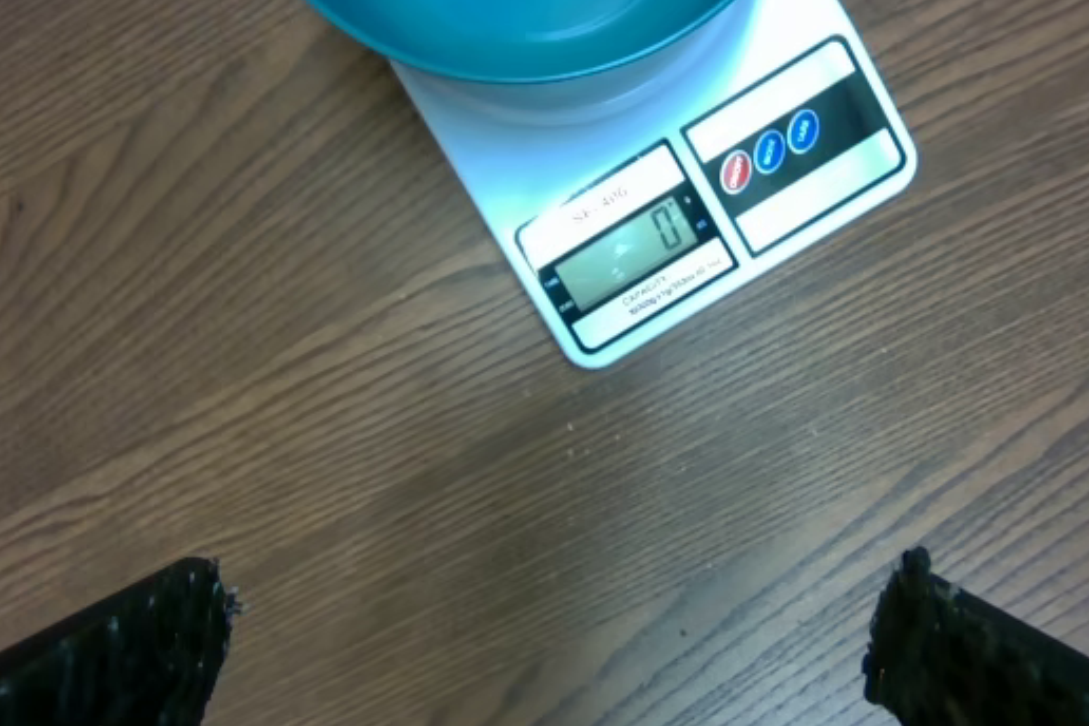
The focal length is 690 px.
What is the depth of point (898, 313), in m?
0.271
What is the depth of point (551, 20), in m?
0.248
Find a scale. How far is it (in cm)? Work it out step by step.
Pixel: (659, 174)
Opposite edges: (488, 224), (846, 12)
Size in pixels = √((846 - 488)² + (224 - 12)²) = 416 px
Real size ≈ 15.2 cm
Depth = focal length · real size / size in pixels = 690 · 15.2 / 416 = 25.2 cm
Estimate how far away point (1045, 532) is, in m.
0.271
